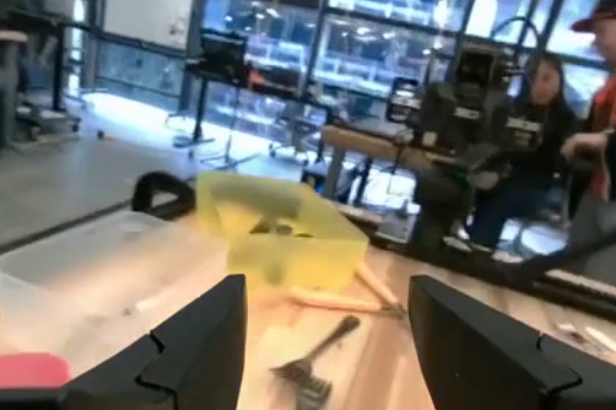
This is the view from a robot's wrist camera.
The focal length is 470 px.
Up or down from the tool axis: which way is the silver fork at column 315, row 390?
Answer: down
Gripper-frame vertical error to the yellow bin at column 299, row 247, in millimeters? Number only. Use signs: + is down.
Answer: 170
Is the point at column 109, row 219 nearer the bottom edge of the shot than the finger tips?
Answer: no
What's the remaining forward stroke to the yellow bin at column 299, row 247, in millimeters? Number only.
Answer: 413
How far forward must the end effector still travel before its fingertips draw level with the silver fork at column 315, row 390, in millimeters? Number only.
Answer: 223
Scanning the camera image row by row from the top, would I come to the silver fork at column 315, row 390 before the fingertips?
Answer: no
